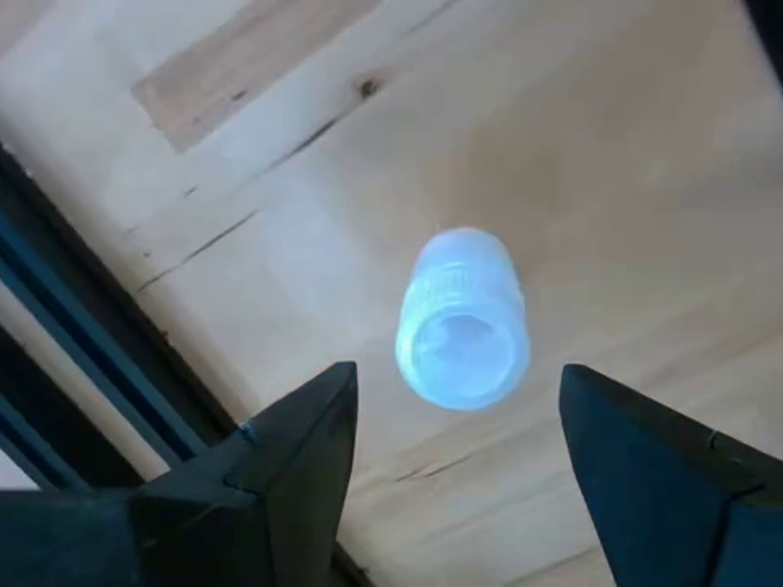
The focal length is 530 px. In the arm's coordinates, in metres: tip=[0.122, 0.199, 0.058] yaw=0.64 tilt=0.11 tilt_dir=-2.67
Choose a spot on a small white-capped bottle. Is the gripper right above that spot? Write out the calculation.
Small white-capped bottle: pixel (460, 318)
Where the gripper would land: (471, 364)
Offset right in the picture: about -0.003 m
Offset up in the picture: about 0.010 m
Picture right, in the arm's axes = (cos(yaw), sin(yaw)) = (cos(0.64), sin(0.64)) = (0.802, 0.597)
Picture up, in the arm's axes = (-sin(yaw), cos(yaw)) = (-0.597, 0.802)
Move = offset right * picture right + offset up * picture up = -0.003 * (0.802, 0.597) + 0.010 * (-0.597, 0.802) = (-0.008, 0.006) m
New position = tip + move = (0.122, 0.199) + (-0.008, 0.006) = (0.114, 0.205) m
Distance to move = sqrt((-0.008)^2 + 0.006^2) = 0.010 m
Lined up (within 0.02 m)? 0.010 < 0.02, so yes
